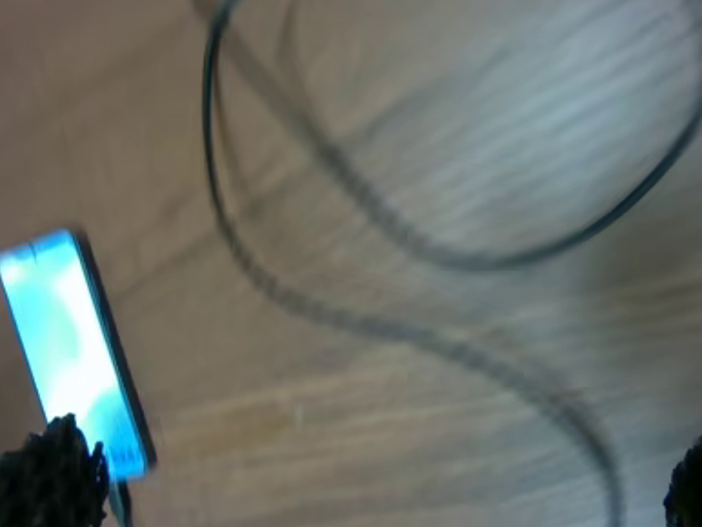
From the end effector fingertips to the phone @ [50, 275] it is 35.4 centimetres.
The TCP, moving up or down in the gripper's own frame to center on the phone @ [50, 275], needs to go 9.9 centimetres down.
